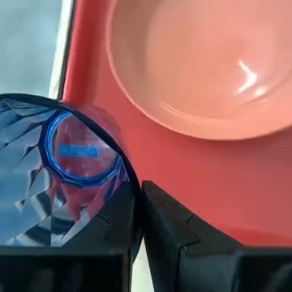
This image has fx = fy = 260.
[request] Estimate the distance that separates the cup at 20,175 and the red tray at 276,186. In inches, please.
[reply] 10.1 inches
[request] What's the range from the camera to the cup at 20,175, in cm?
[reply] 12.1 centimeters
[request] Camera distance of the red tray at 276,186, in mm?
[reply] 286 millimeters
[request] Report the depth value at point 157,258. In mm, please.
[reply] 78 millimeters
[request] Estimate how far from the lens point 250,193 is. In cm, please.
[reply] 28.9 centimeters
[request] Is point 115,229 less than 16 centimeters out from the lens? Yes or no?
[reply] yes
